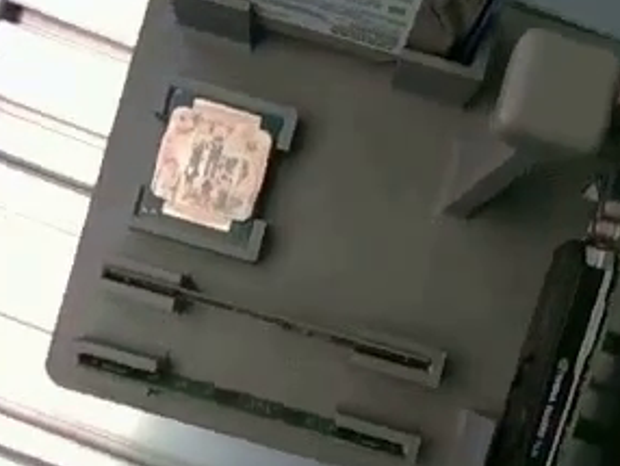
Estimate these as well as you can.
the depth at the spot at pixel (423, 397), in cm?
35 centimetres
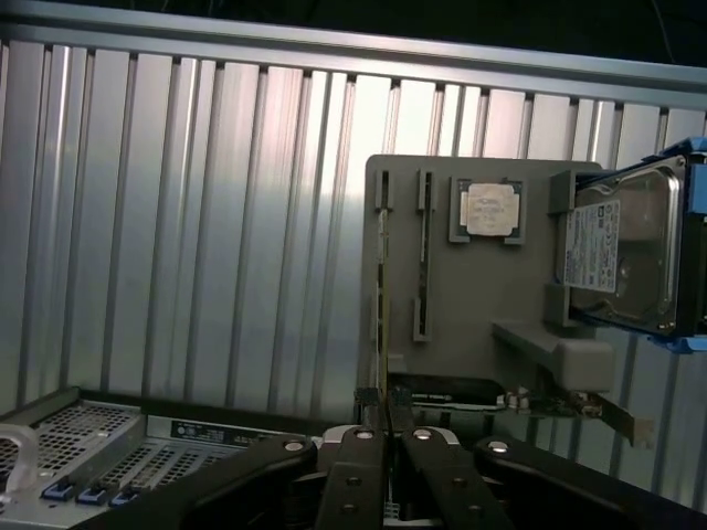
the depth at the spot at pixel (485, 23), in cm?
114 centimetres
